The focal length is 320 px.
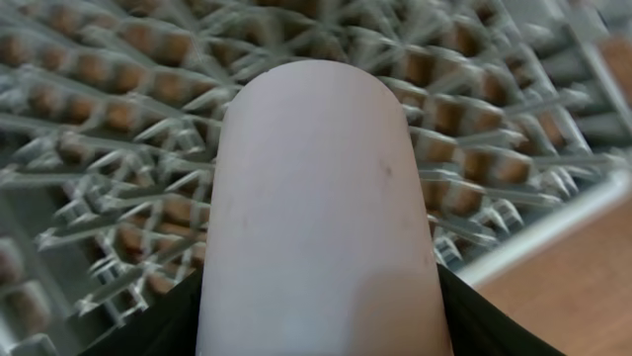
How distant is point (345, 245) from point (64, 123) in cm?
34.7

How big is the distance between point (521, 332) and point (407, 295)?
2.2 centimetres

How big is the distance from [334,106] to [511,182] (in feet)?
0.938

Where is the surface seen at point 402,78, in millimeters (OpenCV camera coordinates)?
(85, -93, 304)

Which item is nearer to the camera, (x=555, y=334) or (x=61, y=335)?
(x=61, y=335)

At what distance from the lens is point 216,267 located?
0.258 feet

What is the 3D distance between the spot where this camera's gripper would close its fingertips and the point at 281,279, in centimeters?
3.0

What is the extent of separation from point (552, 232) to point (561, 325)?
0.108 metres

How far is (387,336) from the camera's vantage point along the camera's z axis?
6.6 cm

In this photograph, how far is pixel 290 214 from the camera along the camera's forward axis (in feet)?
0.245

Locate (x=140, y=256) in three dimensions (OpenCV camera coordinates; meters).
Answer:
(-0.169, 0.079, 0.313)

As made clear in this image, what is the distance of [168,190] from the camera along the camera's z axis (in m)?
0.302

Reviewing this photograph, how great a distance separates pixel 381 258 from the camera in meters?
0.073

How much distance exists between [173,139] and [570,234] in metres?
0.400

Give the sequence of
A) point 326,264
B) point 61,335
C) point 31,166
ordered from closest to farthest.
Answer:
point 326,264, point 61,335, point 31,166

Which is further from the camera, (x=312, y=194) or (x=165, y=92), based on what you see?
(x=165, y=92)

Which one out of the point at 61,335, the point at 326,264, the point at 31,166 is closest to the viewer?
the point at 326,264

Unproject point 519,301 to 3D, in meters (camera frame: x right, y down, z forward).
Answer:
(0.207, 0.125, 0.318)

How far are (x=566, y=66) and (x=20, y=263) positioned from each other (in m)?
0.481

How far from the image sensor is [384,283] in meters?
0.071

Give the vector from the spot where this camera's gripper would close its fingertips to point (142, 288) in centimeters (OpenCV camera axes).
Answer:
(-16.5, 7.3, 21.4)

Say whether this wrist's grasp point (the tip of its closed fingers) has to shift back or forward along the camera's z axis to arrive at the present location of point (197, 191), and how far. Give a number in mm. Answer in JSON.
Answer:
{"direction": "forward", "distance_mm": 211}

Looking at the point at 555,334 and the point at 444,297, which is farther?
the point at 555,334

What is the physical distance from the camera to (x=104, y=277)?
11.96 inches

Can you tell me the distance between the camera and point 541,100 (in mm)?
291

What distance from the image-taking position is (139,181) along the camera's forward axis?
0.994 feet

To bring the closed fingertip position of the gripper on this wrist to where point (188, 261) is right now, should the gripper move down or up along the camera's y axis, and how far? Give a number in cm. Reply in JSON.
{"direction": "down", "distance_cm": 4.8}
